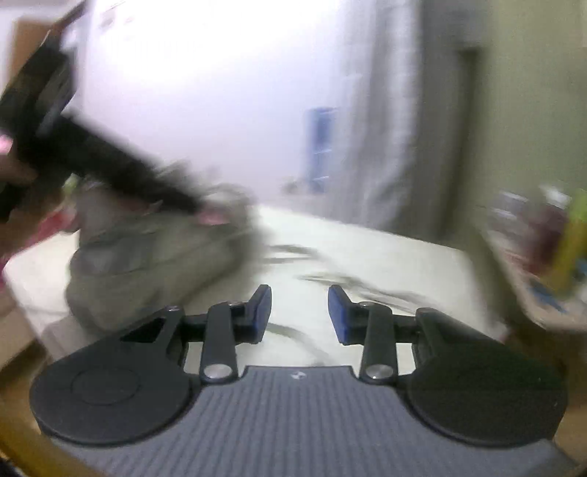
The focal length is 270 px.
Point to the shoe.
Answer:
(146,252)

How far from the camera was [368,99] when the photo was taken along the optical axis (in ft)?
2.941

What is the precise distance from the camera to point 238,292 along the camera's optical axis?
0.272 m

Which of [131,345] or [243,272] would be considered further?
[243,272]

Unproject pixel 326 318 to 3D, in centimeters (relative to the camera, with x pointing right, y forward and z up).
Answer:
(2.5, 23.2, -7.8)

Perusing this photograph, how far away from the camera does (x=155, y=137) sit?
124.9cm

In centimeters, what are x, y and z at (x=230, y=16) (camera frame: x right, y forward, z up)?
(-28.1, 86.3, 88.8)

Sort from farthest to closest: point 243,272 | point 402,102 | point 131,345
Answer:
point 402,102, point 243,272, point 131,345

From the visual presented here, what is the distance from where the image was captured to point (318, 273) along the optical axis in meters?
0.298

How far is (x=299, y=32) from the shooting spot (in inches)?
35.56

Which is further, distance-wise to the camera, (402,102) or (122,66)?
(122,66)

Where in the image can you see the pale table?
(403, 257)

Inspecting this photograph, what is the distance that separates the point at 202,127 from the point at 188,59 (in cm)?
43.3

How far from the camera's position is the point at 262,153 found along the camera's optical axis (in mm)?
1120

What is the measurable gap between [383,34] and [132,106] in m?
1.267

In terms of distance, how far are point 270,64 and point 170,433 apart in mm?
1171

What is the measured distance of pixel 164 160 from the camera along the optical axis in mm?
1296

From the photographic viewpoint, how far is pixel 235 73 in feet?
3.207

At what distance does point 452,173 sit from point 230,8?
3.493ft
